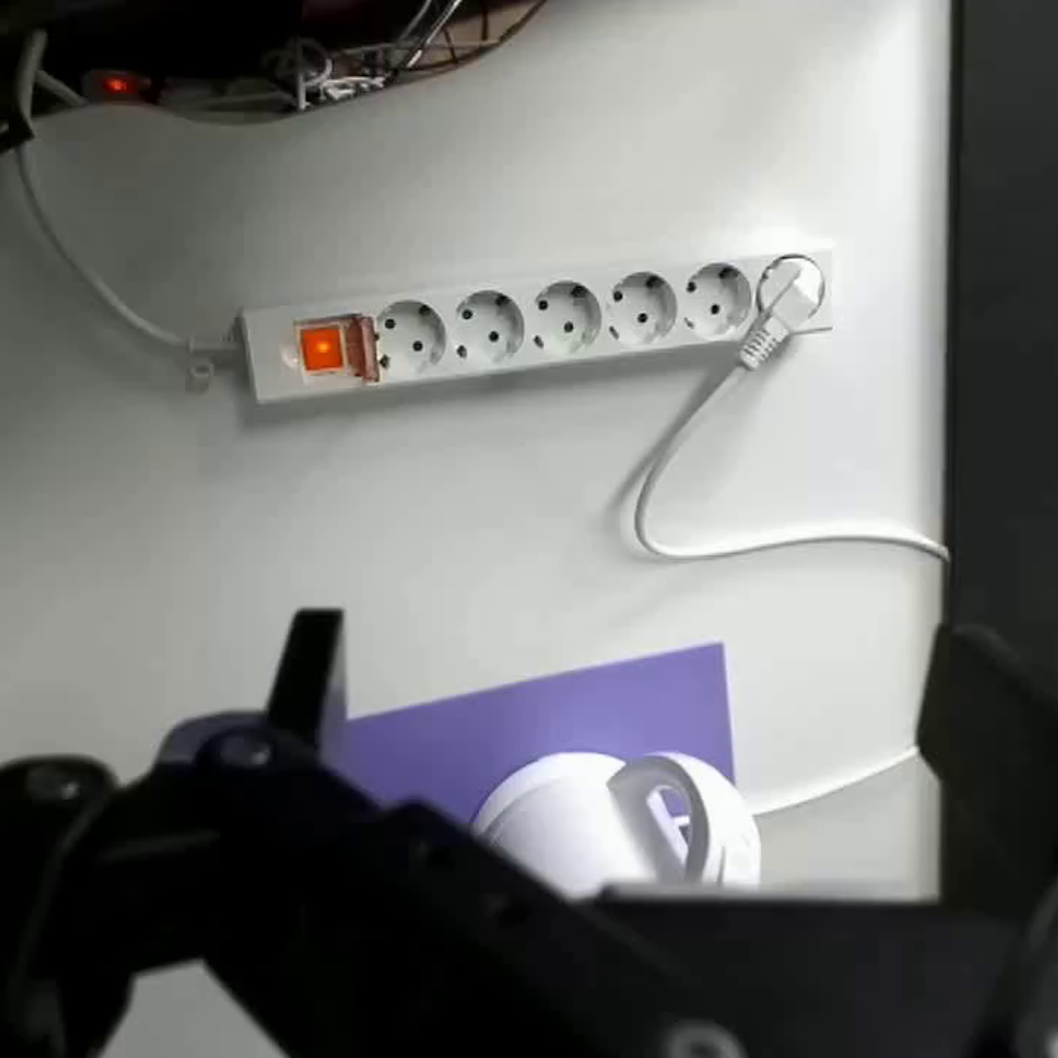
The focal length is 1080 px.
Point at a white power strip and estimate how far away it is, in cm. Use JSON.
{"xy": [390, 340], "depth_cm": 57.5}
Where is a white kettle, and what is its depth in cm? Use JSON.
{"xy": [579, 820], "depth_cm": 62.4}
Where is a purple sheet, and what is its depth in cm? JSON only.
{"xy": [435, 751], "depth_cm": 67.5}
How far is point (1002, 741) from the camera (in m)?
0.139
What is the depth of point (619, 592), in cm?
66.4
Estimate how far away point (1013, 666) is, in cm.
14.0
